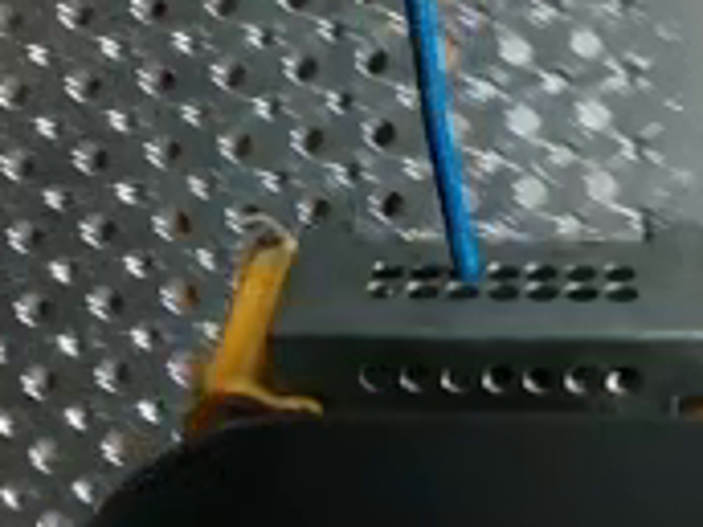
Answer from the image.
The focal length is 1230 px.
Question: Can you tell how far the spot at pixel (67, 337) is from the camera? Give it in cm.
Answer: Roughly 36.3cm.

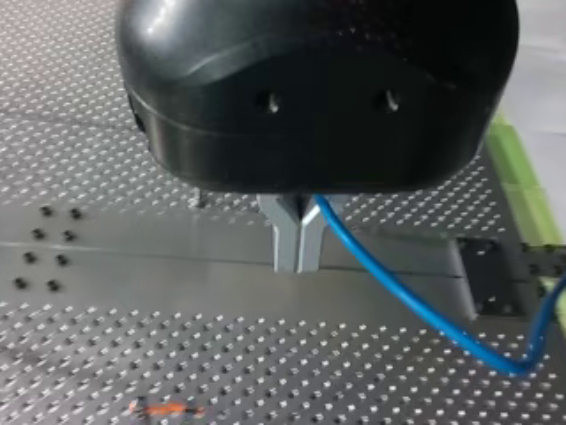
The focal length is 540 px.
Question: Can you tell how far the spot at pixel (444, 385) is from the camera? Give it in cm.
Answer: Roughly 49.8cm.

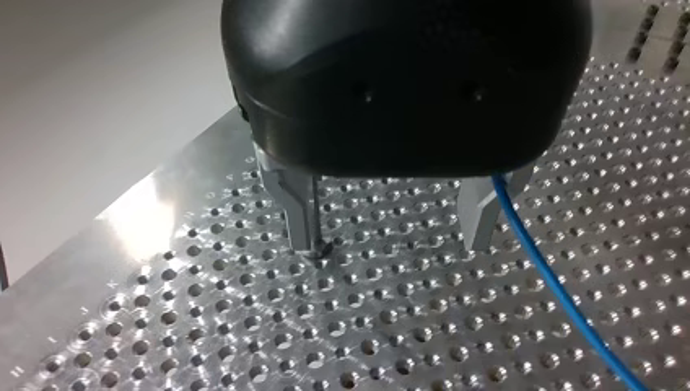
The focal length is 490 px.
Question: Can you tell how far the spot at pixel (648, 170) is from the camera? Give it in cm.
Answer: Roughly 33.8cm.

